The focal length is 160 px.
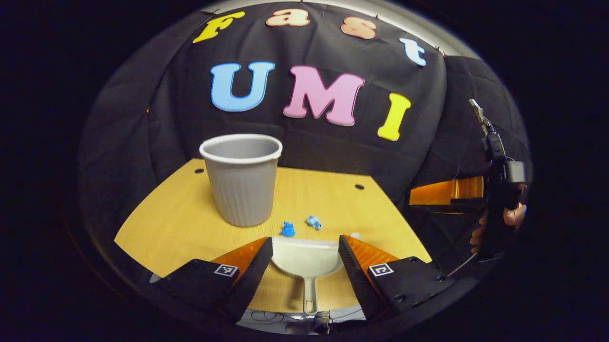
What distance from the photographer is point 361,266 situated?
76mm

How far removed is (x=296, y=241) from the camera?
0.299 metres

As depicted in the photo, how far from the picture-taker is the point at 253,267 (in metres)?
0.080

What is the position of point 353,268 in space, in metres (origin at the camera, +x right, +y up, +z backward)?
(0.034, -0.075, -0.082)

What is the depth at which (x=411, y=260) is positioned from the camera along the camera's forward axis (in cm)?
6.0

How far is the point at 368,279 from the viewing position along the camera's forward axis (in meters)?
0.057

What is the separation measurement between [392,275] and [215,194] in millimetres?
323

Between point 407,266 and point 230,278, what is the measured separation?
0.320ft

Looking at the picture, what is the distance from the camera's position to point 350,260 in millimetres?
91

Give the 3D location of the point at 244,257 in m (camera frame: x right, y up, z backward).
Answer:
(-0.044, -0.071, -0.091)

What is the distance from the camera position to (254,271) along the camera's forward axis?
81 millimetres

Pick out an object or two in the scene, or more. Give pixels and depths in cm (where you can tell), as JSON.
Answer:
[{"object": "white dustpan", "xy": [307, 258], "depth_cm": 26.4}, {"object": "grey garbage bin", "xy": [241, 178]}, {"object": "wooden desktop", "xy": [166, 223]}]

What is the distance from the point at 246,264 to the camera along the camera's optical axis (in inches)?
3.13
